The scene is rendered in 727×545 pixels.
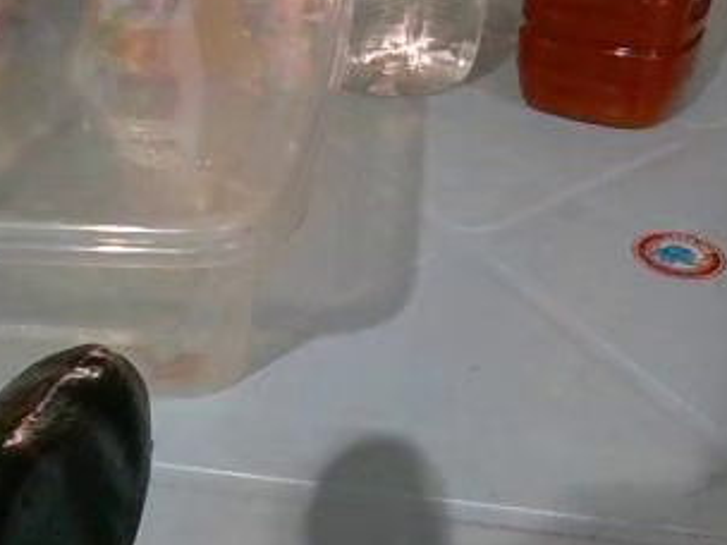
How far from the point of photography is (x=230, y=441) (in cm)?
18.6

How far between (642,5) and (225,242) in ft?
0.629

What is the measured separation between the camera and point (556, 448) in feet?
0.604

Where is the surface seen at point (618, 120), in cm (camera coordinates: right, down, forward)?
(8.2, -4.8, 31.8)

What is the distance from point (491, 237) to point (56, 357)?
171 mm

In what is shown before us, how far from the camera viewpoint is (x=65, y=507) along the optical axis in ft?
0.254

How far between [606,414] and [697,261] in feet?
0.231

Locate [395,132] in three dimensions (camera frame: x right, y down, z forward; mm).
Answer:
(10, -44, 318)

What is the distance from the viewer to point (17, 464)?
0.073m

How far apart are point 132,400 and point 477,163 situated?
21.2 cm

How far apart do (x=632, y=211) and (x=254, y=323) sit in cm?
11.3

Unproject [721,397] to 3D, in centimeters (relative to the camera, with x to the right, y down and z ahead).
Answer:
(7.3, 2.6, 19.6)

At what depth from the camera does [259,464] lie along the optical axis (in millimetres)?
181

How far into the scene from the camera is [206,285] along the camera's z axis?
0.597 feet

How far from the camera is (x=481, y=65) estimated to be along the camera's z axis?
1.208 ft

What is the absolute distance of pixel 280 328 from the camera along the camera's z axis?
0.218m

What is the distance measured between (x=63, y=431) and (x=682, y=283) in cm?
18.6

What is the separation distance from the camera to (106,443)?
0.088 metres

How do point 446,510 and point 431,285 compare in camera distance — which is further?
point 431,285
